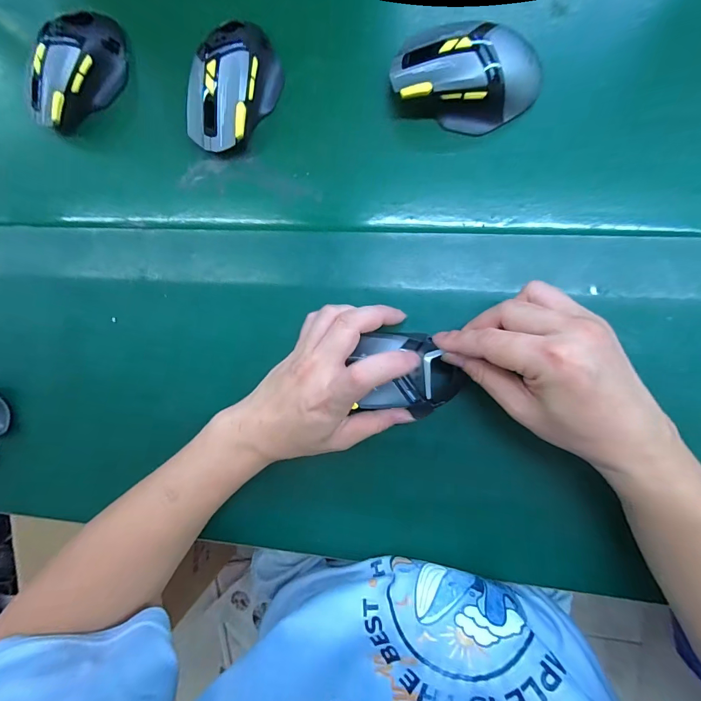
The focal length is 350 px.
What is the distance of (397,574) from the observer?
0.296 meters

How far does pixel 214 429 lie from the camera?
0.947 feet

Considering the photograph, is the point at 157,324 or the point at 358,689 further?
the point at 157,324

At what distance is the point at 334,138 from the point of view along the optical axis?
0.330 metres

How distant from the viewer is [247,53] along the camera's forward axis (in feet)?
0.976

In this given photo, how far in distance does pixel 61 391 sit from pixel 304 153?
33.7cm

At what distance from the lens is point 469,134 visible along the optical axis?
12.14 inches

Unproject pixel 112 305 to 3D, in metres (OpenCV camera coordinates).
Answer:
(-0.231, -0.043, 0.343)

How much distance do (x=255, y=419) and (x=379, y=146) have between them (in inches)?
10.54

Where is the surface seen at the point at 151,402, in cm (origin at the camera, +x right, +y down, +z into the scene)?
(-19.9, 5.2, 35.5)

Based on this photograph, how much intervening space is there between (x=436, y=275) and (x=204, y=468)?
0.811 ft

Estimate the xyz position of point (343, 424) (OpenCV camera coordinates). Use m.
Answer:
(-0.006, 0.061, 0.294)

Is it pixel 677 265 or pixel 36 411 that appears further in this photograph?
pixel 36 411

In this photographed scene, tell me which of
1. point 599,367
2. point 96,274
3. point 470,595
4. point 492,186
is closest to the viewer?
point 599,367

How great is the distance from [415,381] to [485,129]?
0.225 m

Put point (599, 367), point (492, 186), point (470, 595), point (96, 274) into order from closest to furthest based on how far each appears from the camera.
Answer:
point (599, 367)
point (470, 595)
point (492, 186)
point (96, 274)

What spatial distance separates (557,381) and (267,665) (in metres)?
0.271

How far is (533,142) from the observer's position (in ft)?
0.987

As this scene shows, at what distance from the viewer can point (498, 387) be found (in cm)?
25.2

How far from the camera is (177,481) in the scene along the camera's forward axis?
0.916ft

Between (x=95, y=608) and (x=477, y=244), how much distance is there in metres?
0.415

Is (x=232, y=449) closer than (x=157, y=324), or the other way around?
(x=232, y=449)

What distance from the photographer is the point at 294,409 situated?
267 millimetres
